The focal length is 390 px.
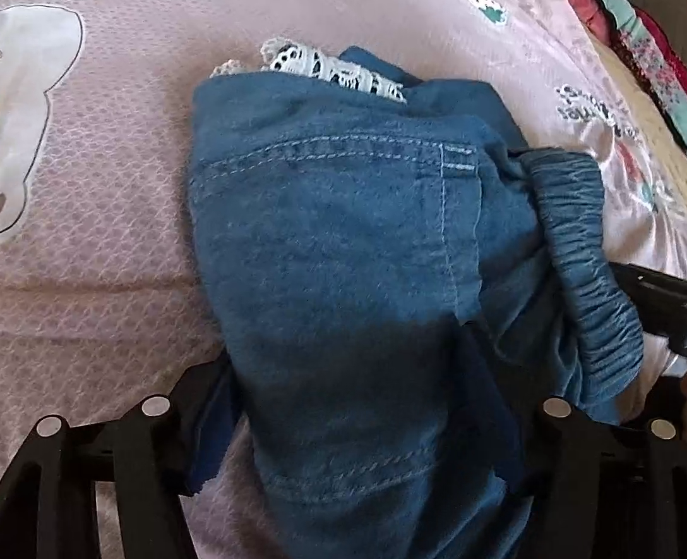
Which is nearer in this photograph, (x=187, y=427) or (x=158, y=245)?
(x=187, y=427)

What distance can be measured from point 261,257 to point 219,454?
2.02 inches

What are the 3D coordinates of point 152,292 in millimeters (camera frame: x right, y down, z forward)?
(-58, 5, 109)

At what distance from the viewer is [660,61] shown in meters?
0.72

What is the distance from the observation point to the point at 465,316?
0.11m

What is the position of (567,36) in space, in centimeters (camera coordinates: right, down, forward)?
(34.8, -36.4, 43.8)

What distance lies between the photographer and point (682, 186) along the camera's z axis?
0.50m

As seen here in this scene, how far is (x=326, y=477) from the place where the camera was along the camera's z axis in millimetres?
86

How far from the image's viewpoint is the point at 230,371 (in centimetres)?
9.6

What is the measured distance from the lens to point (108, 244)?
0.11m

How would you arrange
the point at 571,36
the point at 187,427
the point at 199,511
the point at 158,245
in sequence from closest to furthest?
the point at 187,427 → the point at 199,511 → the point at 158,245 → the point at 571,36

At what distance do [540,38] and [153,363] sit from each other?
50.9cm

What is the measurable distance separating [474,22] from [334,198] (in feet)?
1.15

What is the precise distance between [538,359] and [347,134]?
0.09 metres

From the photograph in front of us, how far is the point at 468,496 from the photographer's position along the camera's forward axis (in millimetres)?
95

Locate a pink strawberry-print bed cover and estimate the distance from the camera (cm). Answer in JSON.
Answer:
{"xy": [40, 212], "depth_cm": 9.8}

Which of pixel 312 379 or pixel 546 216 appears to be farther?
pixel 546 216

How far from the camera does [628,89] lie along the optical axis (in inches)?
25.18
